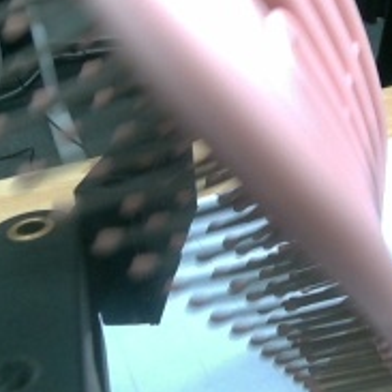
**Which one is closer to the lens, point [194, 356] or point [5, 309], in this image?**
Point [5, 309]

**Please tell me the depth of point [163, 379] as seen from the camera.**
8.9 inches

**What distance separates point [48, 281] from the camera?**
2.8 inches

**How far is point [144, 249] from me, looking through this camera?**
3.4 inches

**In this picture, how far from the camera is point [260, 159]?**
2.5 inches

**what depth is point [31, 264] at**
3.0 inches

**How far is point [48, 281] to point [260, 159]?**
1.4 inches

